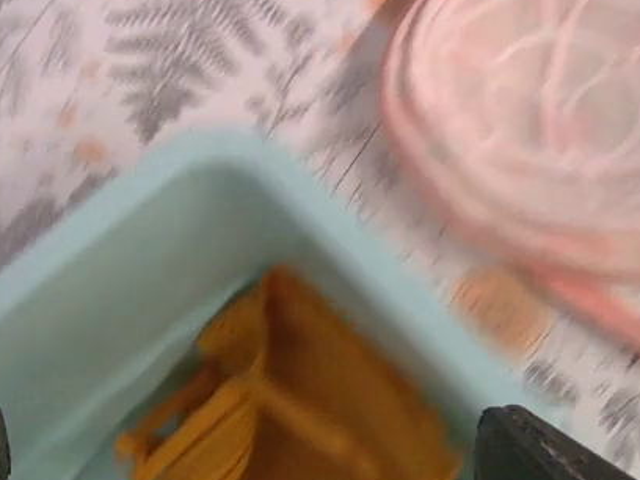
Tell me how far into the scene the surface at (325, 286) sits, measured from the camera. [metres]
around 0.23 metres
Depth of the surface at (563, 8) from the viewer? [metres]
around 0.35 metres
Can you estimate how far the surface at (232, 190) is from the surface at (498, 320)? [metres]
around 0.16 metres
